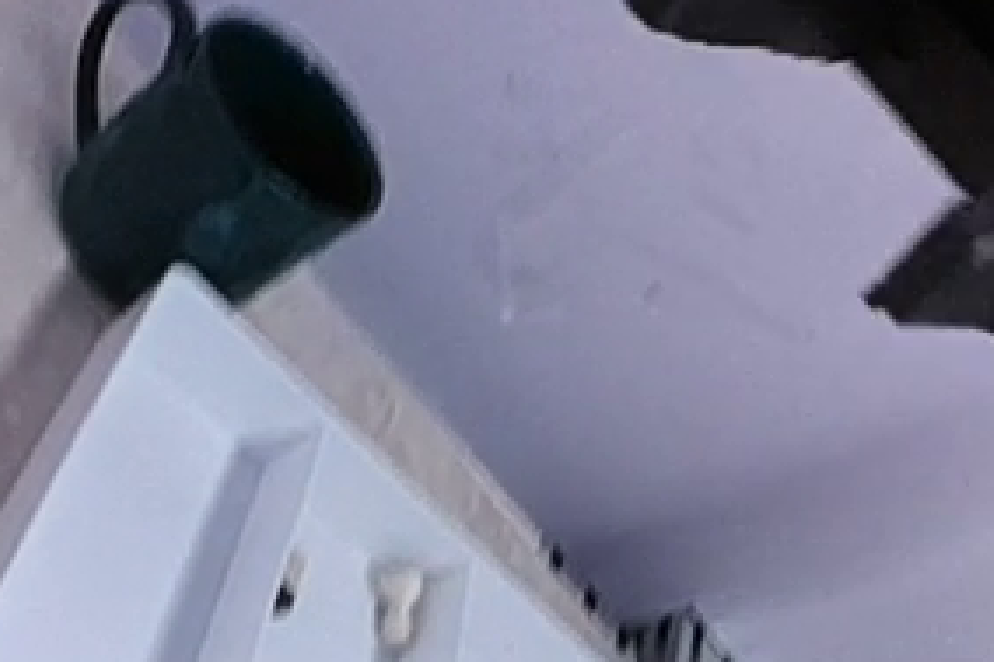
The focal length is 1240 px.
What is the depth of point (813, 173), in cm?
56.6
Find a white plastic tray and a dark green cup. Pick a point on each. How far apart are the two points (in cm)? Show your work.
White plastic tray: pixel (96, 625), depth ≈ 34.3 cm
Dark green cup: pixel (229, 169), depth ≈ 38.3 cm
Gap in the image plane ≈ 14.3 cm
Depth gap = 38.3 - 34.3 = 4.0 cm
Distance = √(gap in the image plane² + depth gap²) = √(14.3² + 4.0²) = 14.8 cm
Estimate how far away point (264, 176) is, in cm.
38.3
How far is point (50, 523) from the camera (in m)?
0.346
